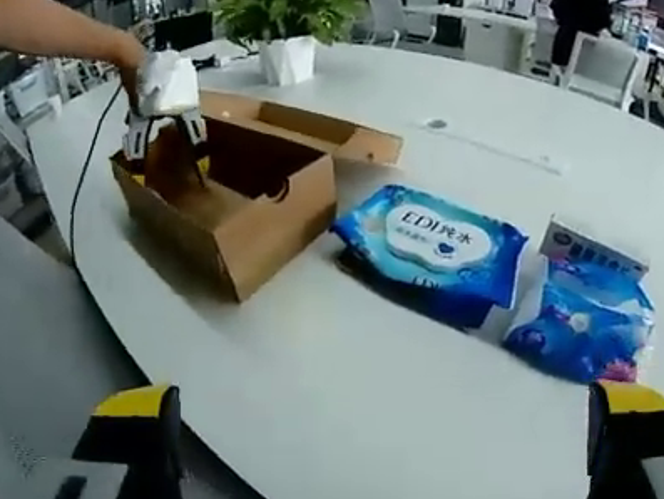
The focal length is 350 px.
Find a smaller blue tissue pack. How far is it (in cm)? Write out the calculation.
Location: (439, 257)
Edges: (336, 220), (513, 287)
Apparent size = sqrt((513 - 336)^2 + (287 - 220)^2) = 189 px
Real size ≈ 18.1 cm
Distance from the camera = focal length * real size / apparent size = 350 * 18.1 / 189 = 33.5 cm
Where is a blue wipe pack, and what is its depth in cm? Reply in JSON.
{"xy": [579, 325], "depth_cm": 24.5}
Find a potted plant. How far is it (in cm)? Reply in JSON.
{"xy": [290, 7], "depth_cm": 68.1}
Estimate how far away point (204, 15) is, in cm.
226.7
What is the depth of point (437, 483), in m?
0.20
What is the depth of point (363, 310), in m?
0.32
